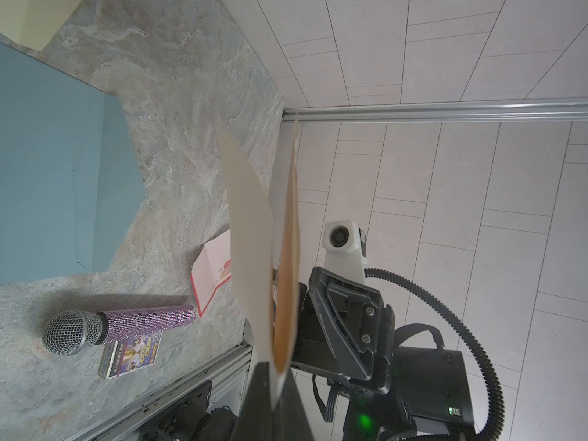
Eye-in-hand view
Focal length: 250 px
the point at (72, 102) ↔ the point at (357, 373) distance (cm):
39.4
the point at (360, 117) ↔ the point at (533, 227) distance (cm):
46.0
the point at (17, 322) ↔ the point at (298, 167) distance (cm):
67.9
the point at (72, 102) z distance from camera (cm):
26.8
